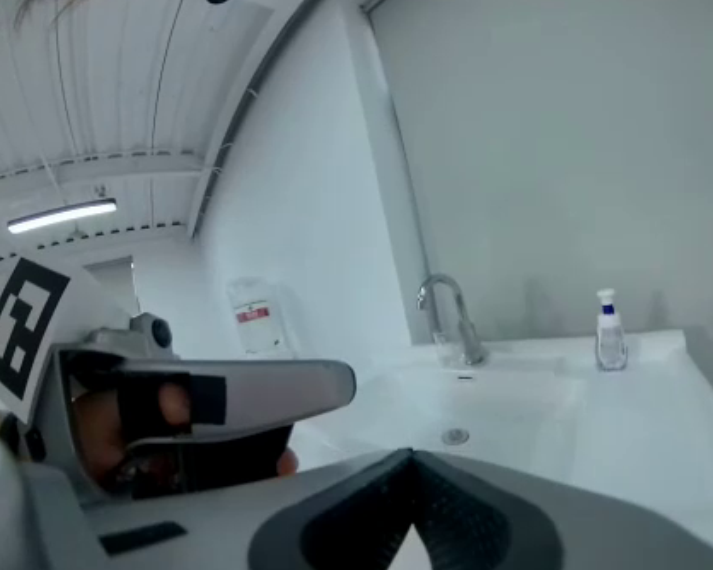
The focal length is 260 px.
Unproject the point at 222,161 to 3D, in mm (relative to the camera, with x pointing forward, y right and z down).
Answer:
(2543, -1386, -1257)

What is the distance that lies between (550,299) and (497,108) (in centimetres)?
64.2

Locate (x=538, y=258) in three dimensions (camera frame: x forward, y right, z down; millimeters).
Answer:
(638, 523, -96)

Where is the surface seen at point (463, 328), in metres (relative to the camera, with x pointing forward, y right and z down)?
(0.610, 0.269, 0.108)

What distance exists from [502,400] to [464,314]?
23.6 centimetres

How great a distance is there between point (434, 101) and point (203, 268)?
405.5cm

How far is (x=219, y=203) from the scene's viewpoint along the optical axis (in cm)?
273.4

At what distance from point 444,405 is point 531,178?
70.1 centimetres

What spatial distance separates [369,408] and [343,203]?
31.05 inches

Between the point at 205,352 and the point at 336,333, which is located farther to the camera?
the point at 205,352

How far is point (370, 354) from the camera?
1055 mm

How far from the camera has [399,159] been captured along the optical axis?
987 millimetres

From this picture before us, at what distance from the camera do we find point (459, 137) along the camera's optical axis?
803mm

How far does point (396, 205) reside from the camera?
0.937m

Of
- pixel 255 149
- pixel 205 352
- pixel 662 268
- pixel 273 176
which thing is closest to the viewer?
pixel 662 268

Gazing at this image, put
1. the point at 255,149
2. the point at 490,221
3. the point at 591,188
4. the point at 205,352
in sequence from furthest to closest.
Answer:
the point at 205,352 → the point at 255,149 → the point at 490,221 → the point at 591,188

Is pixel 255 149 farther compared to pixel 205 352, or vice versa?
pixel 205 352

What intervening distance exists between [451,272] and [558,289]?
0.375 m

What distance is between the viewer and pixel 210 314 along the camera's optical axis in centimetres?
404.5

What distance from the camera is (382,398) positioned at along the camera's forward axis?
678 millimetres

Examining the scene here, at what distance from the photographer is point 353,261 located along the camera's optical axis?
1061 millimetres

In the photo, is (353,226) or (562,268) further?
(353,226)

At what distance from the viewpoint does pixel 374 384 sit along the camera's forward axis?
0.731 metres
